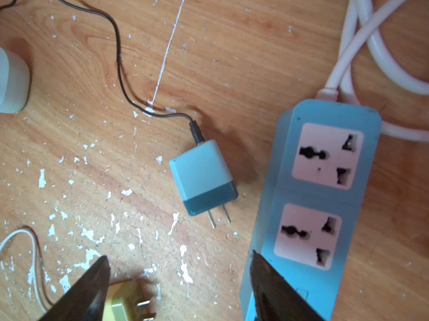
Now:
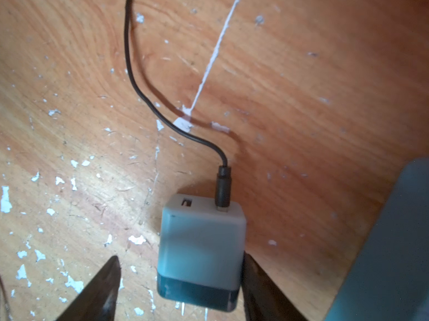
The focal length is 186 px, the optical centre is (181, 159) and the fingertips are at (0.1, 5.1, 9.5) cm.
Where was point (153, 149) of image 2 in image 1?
[132, 129]
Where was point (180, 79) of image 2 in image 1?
[144, 85]
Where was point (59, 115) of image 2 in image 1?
[76, 117]
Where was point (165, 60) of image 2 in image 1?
[135, 76]
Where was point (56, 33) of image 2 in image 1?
[73, 69]
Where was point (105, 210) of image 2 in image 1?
[105, 175]
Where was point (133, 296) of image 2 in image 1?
[126, 235]
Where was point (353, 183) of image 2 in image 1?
[252, 131]
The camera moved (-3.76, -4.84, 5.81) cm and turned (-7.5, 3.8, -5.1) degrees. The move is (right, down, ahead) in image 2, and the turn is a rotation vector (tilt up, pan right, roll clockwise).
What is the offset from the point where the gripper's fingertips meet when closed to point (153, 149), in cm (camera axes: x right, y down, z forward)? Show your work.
Match in image 1: (132, 129)
Lens distortion: small
Without the rotation = (132, 129) rotated by (7.5, -3.8, 5.1) degrees = (121, 97)
Disparity in y = 97 − 149 = -52 px
Pixels from centre = 97 − 159 = -62 px
Depth = (focal length × move down − pixels from centre × move ahead) ÷ disparity = (186 × (-4.84) − (-62) × 5.81) ÷ (-52) = (-900.24 − (-360.22)) ÷ (-52) = -540.02 ÷ (-52) = 10.4 cm
Right of the camera = (x − centre x) × depth ÷ focal length = (153 − 181) × 10.4 ÷ 186 = -1.6 cm
Down from the camera = (y − centre y) × depth ÷ focal length = (149 − 159) × 10.4 ÷ 186 = -0.6 cm
Offset = (right, down, depth) − fingertips = (-1.6, -0.6, 10.4) − (0.1, 5.1, 9.5) = (-1.7, -5.7, 0.9) cm
Would closing now pinch that exact spot? no
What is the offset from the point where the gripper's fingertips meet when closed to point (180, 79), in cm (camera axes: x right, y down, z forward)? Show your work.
Match in image 1: (144, 85)
Lens distortion: small
Without the rotation = (144, 85) rotated by (7.5, -3.8, 5.1) degrees = (137, 50)
Disparity in x = 137 − 180 = -43 px
Pixels from centre = 137 − 181 = -44 px
Depth = (focal length × move right − pixels from centre × move ahead) ÷ disparity = (186 × (-3.76) − (-44) × 5.81) ÷ (-43) = (-699.36 − (-255.64)) ÷ (-43) = -443.72 ÷ (-43) = 10.3 cm
Right of the camera ≈ 0.0 cm
Down from the camera ≈ -4.1 cm
Offset = (right, down, depth) − fingertips = (0.0, -4.1, 10.3) − (0.1, 5.1, 9.5) = (-0.1, -9.2, 0.8) cm
Would closing now pinch that exact spot? no
